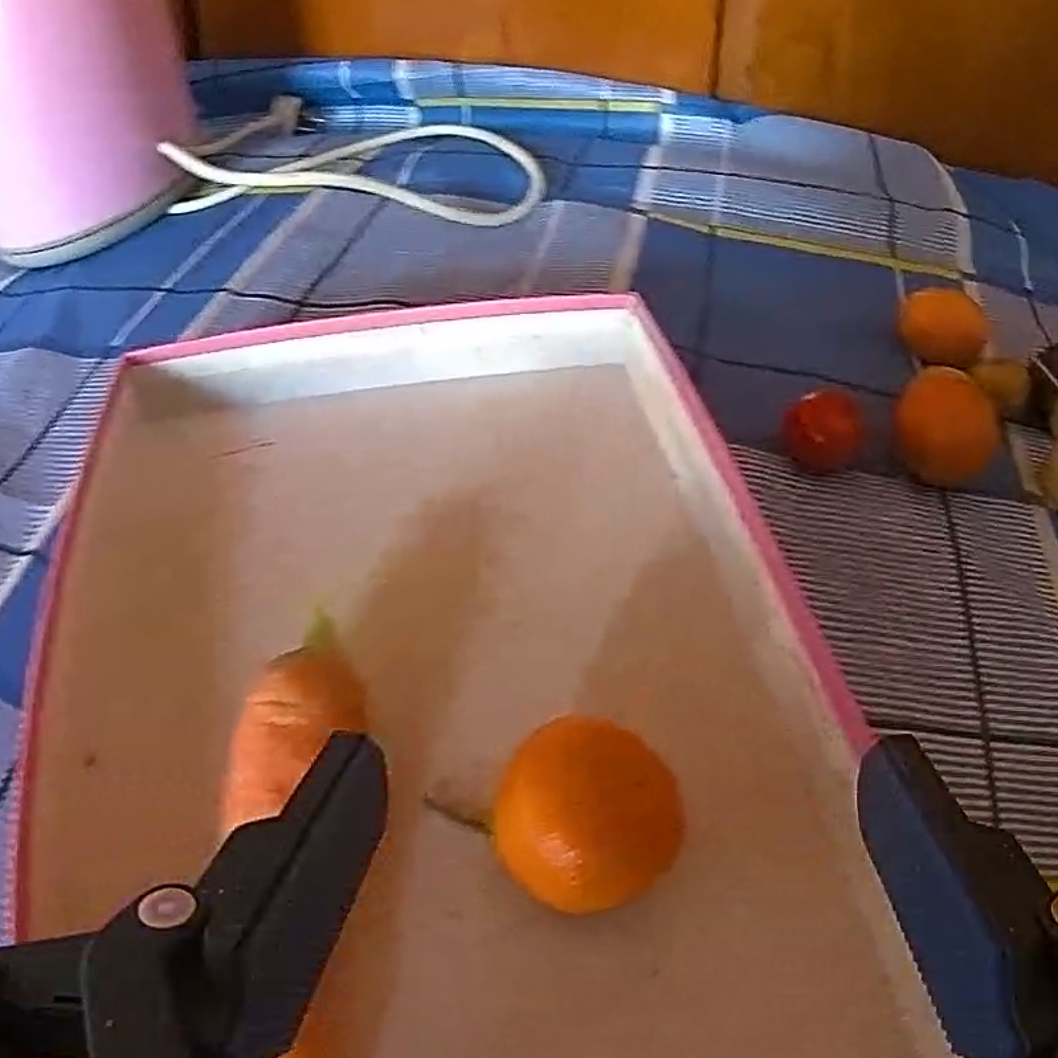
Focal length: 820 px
[request] which way does the pink kettle need to move to get to the orange fruit located at 585,818? left or right?
[reply] right
[request] Is the red tomato located at 821,431 too wide to fit between gripper fingers opened all the way to 2 inches? Write 1 for yes and 0 for no.
[reply] 0
[request] quick depth q: does the red tomato located at 821,431 need to go farther from the cam or closer to the cam to get to the orange fruit located at 585,818?
[reply] closer
